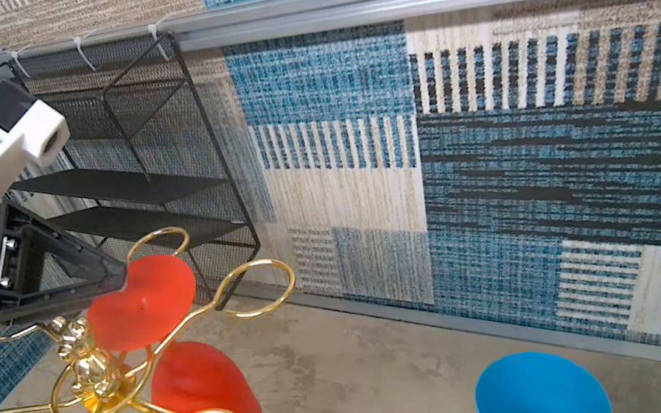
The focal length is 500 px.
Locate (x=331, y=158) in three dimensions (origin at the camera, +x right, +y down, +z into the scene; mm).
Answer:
(-4, -51, 625)

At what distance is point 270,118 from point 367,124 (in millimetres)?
124

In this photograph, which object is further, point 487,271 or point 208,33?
point 487,271

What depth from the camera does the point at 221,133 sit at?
667mm

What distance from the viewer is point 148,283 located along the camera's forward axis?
0.320 m

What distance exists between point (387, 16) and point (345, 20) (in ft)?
0.124

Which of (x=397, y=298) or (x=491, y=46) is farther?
(x=397, y=298)

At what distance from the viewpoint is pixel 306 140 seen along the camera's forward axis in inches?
24.57

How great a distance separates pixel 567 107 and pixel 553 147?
39 mm

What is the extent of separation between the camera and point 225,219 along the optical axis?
2.336ft

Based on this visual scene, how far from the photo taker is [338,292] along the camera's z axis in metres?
0.744

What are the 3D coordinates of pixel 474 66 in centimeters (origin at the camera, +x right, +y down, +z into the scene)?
(12.8, -11.8, 50.7)

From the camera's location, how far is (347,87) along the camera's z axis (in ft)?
1.854

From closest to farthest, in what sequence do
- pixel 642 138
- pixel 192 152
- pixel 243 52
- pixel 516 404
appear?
pixel 516 404 → pixel 642 138 → pixel 243 52 → pixel 192 152

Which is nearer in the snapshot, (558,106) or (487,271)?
(558,106)

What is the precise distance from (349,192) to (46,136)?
1.301 feet

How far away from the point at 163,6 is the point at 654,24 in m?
0.470

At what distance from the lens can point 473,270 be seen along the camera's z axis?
637 millimetres

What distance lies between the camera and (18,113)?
0.959ft

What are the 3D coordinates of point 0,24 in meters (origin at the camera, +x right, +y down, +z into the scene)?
(-0.481, -0.246, 0.694)

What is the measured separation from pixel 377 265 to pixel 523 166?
0.223 metres

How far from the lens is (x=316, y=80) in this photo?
1.884 ft

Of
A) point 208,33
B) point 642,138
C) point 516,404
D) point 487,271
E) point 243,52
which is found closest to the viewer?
point 516,404
